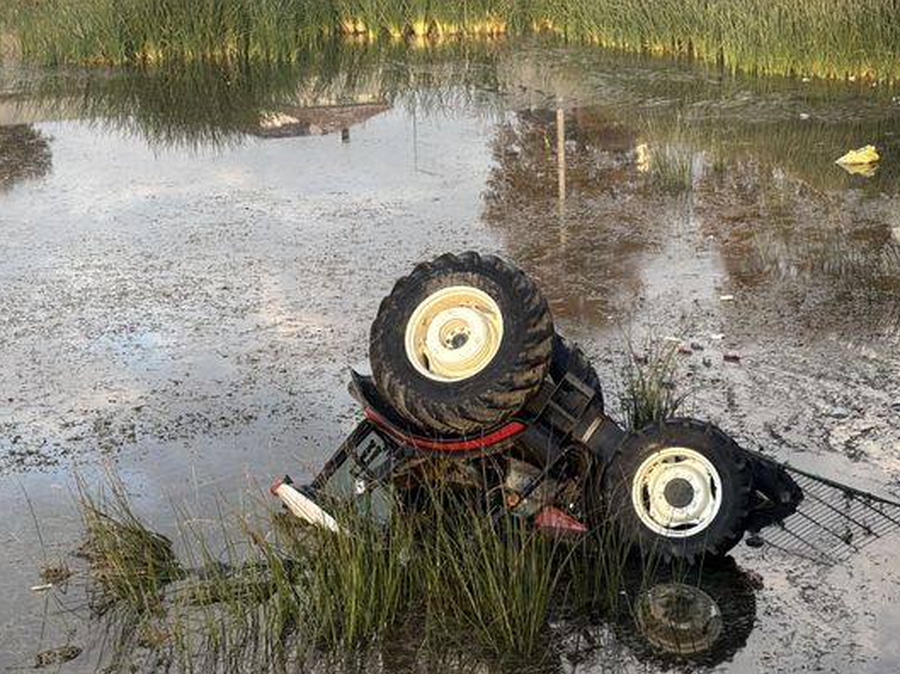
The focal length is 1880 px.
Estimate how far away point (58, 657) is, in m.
5.91
